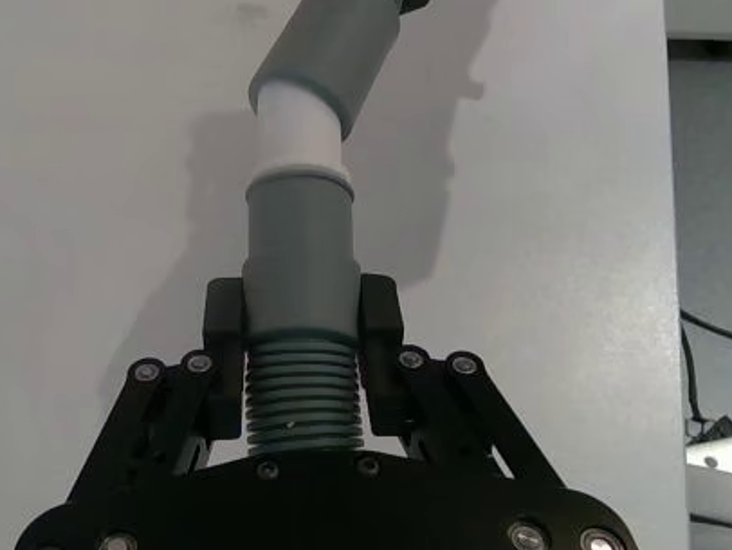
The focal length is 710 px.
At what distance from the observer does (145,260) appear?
0.306 meters

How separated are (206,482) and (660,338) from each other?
0.264 m

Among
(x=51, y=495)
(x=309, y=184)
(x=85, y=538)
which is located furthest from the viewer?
(x=51, y=495)

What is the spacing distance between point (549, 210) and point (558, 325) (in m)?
0.061

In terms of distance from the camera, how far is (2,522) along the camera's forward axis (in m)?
0.251

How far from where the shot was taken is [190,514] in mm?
106

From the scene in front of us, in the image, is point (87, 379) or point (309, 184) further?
point (87, 379)

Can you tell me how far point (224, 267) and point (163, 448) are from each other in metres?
0.192

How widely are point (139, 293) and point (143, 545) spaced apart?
0.692ft

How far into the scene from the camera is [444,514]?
0.109m

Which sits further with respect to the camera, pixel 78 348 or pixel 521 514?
pixel 78 348

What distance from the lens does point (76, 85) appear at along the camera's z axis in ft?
1.137

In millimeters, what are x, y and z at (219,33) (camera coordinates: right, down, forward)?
(-82, -135, 382)

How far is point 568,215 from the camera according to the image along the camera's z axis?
1.150 feet

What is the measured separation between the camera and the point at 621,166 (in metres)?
0.374

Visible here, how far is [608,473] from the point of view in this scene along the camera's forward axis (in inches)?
11.54

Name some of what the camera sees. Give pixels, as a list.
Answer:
- white sleeve (294, 130)

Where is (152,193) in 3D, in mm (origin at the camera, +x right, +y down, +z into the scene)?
(-101, -38, 324)
